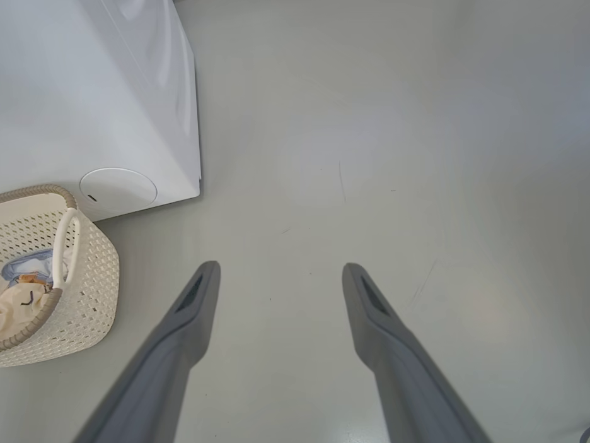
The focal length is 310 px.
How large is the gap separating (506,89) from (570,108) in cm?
9.9

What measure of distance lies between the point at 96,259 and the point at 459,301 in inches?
18.53

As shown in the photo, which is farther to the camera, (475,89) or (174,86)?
(475,89)

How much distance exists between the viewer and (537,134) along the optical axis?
0.493 m

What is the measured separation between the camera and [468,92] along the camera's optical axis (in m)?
0.556

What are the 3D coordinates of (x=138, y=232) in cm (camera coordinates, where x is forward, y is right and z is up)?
(50.6, -26.6, -1.9)

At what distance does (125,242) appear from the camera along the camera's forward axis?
50.1 cm

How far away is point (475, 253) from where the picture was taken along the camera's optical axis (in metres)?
0.416

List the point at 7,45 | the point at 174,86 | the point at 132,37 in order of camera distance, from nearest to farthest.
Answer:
the point at 7,45, the point at 132,37, the point at 174,86

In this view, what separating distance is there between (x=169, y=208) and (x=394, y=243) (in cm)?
36.8

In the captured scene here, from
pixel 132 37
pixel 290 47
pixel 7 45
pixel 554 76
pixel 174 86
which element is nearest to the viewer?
pixel 7 45

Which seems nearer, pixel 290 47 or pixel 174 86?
pixel 174 86

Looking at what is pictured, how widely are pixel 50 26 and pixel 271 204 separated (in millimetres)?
340

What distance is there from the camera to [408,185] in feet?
1.577

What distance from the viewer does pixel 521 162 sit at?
1.553ft

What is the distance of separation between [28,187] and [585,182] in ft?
2.564

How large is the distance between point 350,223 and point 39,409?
509mm

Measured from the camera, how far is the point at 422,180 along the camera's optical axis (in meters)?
0.481

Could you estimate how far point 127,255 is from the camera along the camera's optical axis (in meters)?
0.489

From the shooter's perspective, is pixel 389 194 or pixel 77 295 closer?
pixel 77 295

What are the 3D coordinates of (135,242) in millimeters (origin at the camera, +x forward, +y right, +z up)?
(497, -266, -36)

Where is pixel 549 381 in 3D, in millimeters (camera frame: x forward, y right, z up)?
(338, 270, -170)

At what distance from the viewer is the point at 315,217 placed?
18.73 inches
